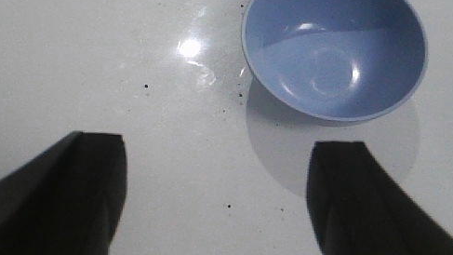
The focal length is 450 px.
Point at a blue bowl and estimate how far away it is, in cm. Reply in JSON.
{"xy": [334, 42], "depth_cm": 39.4}
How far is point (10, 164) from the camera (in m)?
0.344
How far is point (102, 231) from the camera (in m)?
0.093
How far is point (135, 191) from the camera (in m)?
0.334
